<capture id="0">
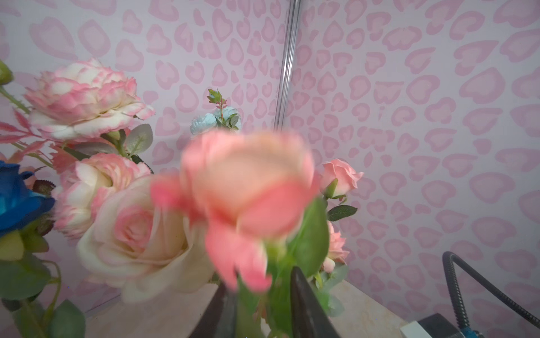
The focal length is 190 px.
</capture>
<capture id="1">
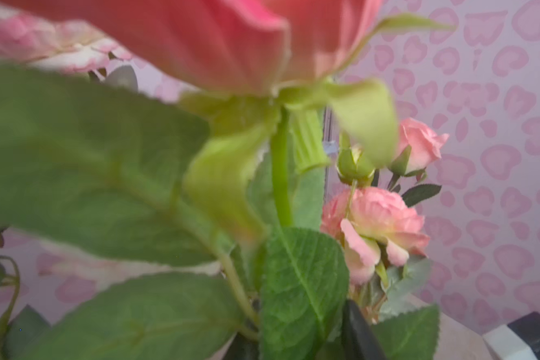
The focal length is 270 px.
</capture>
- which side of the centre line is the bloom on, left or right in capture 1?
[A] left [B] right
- [B]
